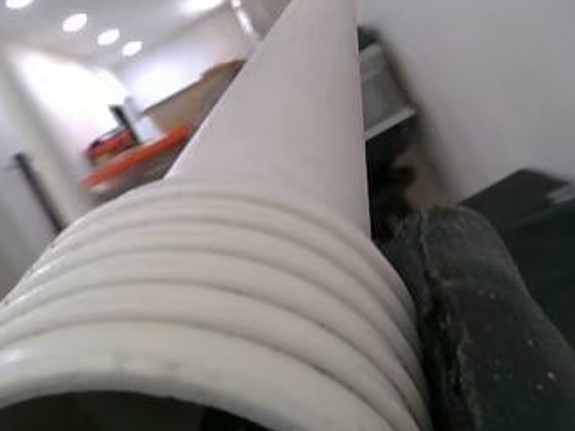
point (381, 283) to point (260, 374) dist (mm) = 15
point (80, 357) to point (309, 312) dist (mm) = 21
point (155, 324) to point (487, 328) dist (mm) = 32
